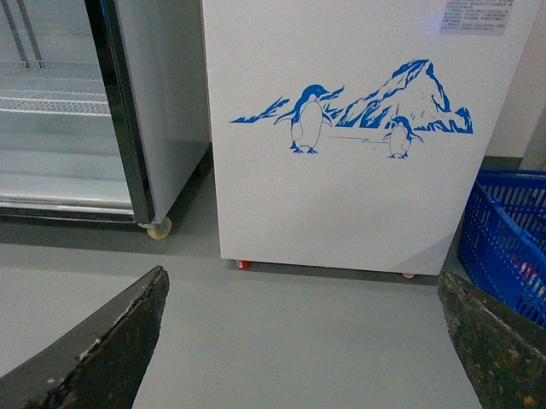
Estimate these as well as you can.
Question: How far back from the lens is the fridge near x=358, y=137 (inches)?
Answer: Approximately 24.1 inches.

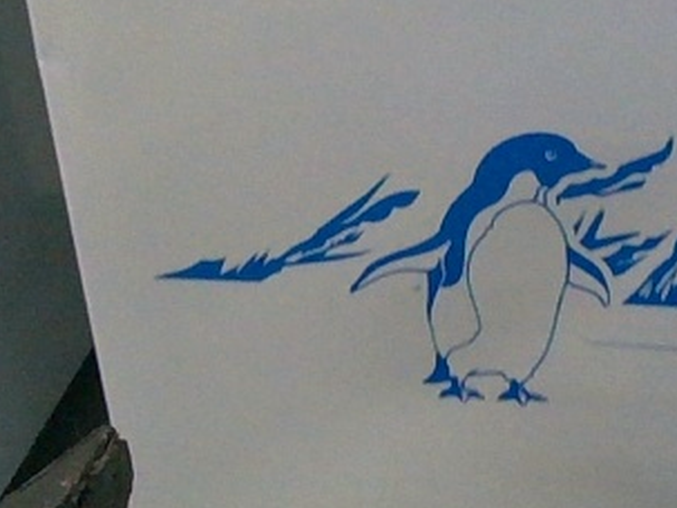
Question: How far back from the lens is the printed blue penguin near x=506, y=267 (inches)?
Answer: Approximately 12.1 inches.

